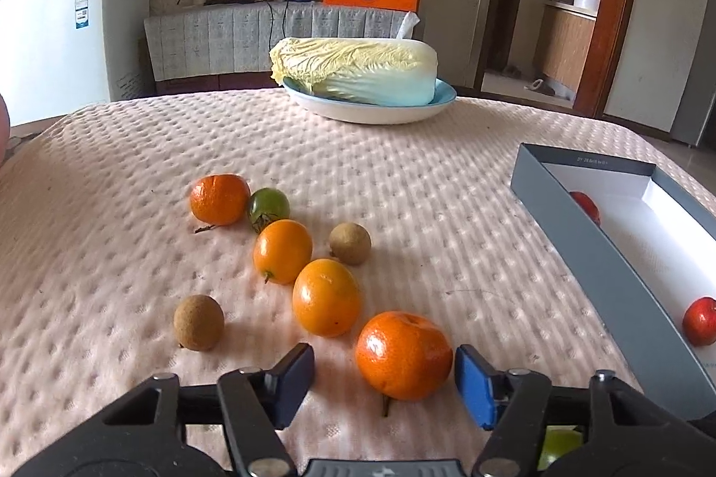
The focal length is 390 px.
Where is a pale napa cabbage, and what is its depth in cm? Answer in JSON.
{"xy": [387, 72], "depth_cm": 38.1}
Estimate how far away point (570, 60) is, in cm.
257.5
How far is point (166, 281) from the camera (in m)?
0.19
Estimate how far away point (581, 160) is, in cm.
30.7
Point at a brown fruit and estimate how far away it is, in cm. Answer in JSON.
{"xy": [199, 317], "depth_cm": 15.6}
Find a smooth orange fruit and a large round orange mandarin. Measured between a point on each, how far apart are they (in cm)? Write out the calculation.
Smooth orange fruit: at (326, 293), depth ≈ 16.7 cm
Large round orange mandarin: at (405, 354), depth ≈ 14.1 cm
Difference across the image ≈ 3.8 cm
Depth difference = 16.7 - 14.1 = 2.6 cm
Straight-line distance = sqrt(difference across the image^2 + depth difference^2) = sqrt(3.8^2 + 2.6^2) = 4.6 cm
